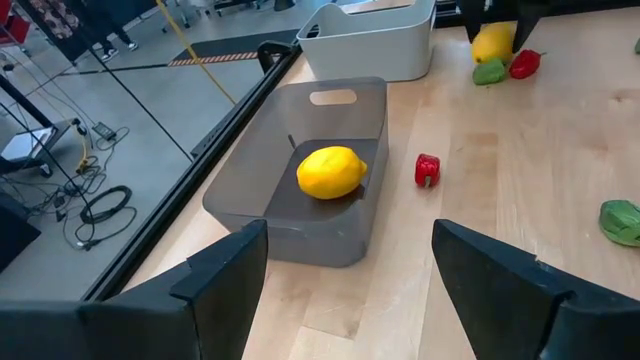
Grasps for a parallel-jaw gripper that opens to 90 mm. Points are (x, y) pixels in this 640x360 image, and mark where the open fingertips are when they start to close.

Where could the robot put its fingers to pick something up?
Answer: [[404, 177], [451, 175]]

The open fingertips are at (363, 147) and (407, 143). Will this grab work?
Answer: Yes

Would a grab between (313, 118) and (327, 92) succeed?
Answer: Yes

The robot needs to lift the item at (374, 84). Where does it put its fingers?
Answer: [[370, 158], [396, 158]]

